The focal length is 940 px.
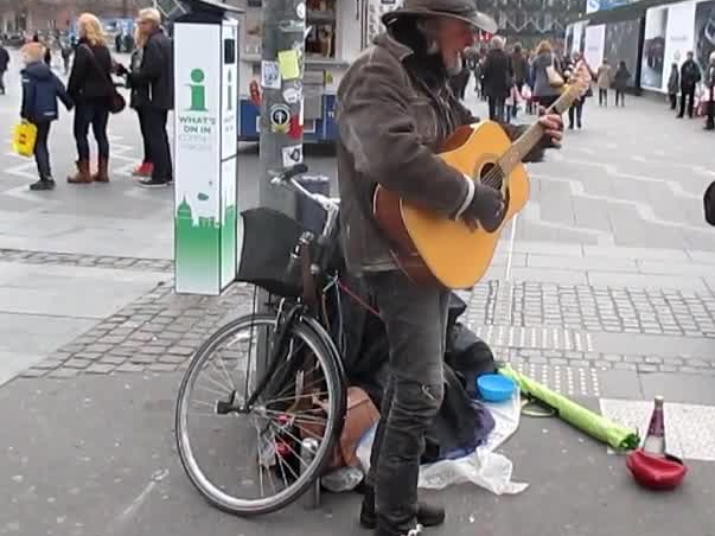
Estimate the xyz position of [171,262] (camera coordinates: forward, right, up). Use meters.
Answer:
(7.02, -1.36, 0.04)

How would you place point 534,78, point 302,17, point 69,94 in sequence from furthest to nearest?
point 534,78 > point 69,94 > point 302,17

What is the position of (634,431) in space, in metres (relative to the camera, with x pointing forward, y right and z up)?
(4.04, 1.20, -0.70)

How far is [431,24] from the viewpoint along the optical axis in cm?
291

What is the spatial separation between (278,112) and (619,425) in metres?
2.07

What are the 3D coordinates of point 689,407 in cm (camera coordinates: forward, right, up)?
(435, 155, -65)

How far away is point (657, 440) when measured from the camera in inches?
144

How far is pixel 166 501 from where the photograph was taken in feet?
11.3

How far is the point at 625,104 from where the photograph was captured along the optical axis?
27602 millimetres

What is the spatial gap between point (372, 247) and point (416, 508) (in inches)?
37.6

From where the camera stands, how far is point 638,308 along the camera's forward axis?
608 centimetres

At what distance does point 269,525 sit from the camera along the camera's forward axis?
3.33 metres

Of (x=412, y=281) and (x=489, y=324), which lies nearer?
(x=412, y=281)

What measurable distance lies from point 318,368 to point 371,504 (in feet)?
1.71

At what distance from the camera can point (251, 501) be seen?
134 inches

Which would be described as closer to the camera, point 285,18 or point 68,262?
point 285,18

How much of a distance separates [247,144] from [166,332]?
8.81 m

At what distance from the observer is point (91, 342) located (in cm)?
510

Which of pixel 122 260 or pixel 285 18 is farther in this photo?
pixel 122 260

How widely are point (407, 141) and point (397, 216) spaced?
0.86 ft

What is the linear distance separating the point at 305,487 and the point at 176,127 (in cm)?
298

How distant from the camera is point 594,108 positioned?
26073 mm

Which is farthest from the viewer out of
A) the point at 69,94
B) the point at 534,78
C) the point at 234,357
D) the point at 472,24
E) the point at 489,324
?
the point at 534,78
